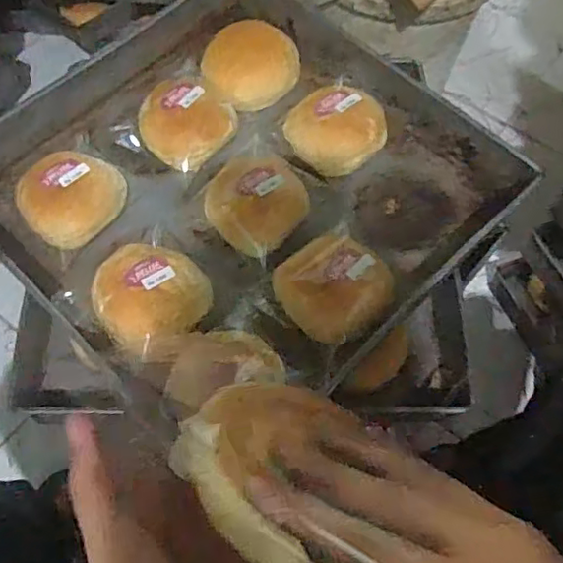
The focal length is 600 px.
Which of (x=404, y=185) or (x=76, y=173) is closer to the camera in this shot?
(x=76, y=173)

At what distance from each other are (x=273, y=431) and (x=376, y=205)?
0.371 m

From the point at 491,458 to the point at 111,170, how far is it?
19.48 inches

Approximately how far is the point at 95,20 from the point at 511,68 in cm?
80.7

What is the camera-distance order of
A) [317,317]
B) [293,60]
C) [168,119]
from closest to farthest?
[317,317], [168,119], [293,60]

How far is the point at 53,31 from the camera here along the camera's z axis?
1092 millimetres

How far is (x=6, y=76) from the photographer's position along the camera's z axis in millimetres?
1039

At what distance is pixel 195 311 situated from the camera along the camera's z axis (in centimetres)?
51.3

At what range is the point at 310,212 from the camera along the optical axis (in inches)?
22.33

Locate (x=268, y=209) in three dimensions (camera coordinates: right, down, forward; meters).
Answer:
(-0.013, -0.066, 0.539)

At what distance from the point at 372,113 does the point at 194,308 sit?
0.258m

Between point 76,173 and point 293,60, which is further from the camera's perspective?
point 293,60

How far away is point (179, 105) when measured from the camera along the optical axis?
57.8cm

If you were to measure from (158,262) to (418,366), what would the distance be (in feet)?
0.892

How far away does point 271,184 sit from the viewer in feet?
1.782

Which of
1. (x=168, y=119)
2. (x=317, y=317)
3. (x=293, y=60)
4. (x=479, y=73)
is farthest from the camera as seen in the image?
(x=479, y=73)

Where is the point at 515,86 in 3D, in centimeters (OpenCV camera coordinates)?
(45.2, -38.0, 117.3)

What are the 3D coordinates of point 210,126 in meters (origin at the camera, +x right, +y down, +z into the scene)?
(-0.071, -0.152, 0.580)

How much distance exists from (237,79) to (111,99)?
0.462 ft

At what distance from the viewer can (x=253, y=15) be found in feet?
2.121

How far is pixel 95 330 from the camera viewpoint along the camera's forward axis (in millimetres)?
510

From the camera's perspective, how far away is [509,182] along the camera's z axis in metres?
0.577

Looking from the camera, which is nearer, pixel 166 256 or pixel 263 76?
pixel 166 256
